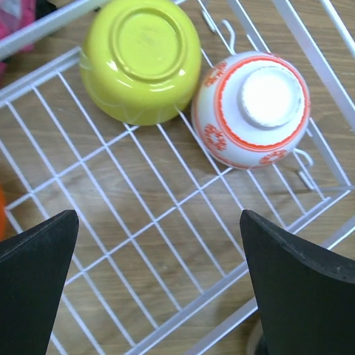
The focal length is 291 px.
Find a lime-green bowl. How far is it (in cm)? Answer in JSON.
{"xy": [140, 59], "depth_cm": 22.4}
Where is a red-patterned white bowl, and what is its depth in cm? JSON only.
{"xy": [251, 107], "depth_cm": 22.6}
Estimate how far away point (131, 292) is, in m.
0.27
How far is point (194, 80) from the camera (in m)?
0.25
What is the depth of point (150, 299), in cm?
31.1
